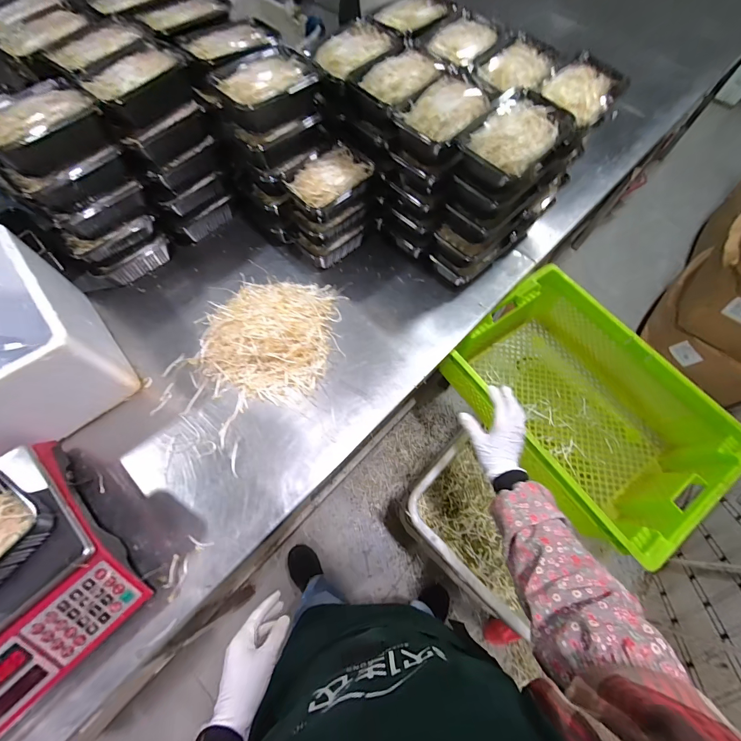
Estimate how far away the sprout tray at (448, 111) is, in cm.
58.2
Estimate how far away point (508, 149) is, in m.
0.533
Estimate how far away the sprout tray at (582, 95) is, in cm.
60.7
